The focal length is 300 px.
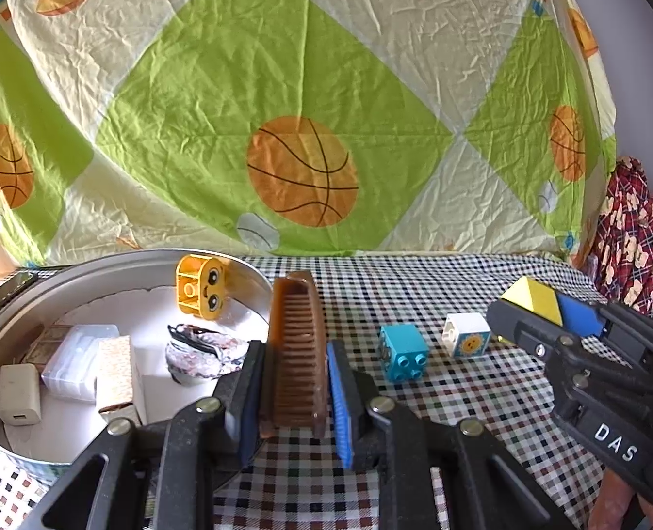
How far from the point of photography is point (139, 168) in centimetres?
34.4

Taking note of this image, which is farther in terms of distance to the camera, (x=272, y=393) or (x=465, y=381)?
(x=465, y=381)

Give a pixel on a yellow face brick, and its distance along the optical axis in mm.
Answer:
(200,293), 253 mm

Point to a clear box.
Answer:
(76, 368)

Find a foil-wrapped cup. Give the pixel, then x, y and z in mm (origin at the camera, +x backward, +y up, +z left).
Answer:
[200, 352], at (-189, -62, 89)

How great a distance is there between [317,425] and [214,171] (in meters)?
0.357

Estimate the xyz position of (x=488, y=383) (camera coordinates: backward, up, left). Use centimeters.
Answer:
(-22.2, -10.4, -14.9)

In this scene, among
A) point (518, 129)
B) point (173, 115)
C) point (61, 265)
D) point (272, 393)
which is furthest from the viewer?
point (518, 129)

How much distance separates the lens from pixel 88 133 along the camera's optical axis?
298 millimetres

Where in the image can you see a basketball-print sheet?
[304, 112]

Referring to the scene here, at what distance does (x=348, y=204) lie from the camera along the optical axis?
16.62 inches

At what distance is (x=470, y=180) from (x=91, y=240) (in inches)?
24.79

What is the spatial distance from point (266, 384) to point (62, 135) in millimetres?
490

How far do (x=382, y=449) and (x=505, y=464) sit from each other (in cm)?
3.4

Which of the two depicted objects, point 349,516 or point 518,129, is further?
point 518,129

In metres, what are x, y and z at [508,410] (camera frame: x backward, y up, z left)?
(-0.192, -0.118, -0.156)

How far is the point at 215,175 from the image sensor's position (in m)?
0.367

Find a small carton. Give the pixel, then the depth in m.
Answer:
(116, 377), 0.139 m

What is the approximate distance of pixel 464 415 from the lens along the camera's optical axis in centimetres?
19.2

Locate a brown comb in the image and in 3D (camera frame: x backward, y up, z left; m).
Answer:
(297, 359), at (-0.115, -0.038, 0.011)

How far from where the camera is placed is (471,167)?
428 millimetres

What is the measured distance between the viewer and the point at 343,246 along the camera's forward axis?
46.4cm

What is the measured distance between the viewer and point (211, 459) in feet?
0.202
